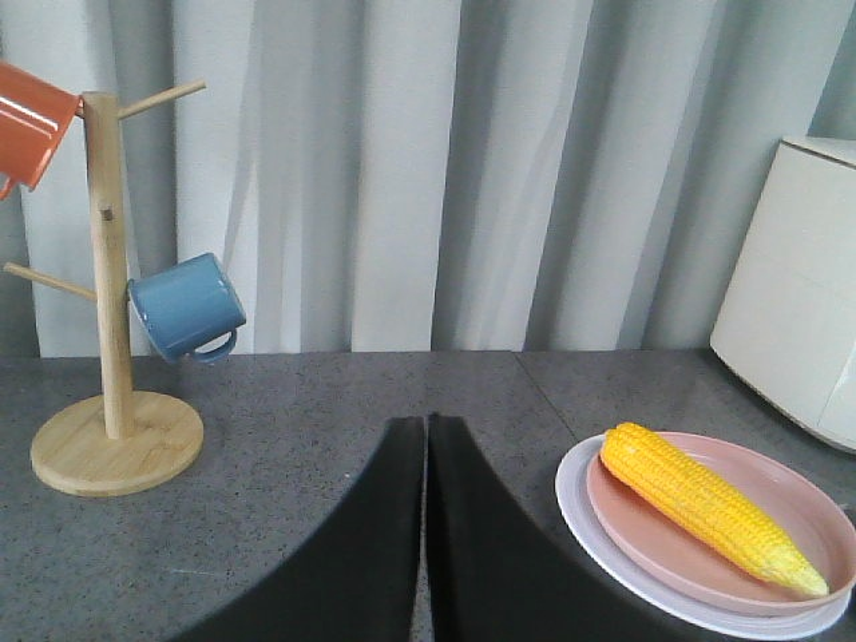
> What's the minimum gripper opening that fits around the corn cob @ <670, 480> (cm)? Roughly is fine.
Maybe 5cm.
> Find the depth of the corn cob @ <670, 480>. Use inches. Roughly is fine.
I'd estimate 20in.
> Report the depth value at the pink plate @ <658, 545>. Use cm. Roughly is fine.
I'd estimate 51cm.
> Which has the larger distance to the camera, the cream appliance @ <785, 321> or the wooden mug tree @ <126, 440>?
It would be the cream appliance.
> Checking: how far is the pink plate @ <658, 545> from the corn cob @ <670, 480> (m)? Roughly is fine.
Close to 0.05m.
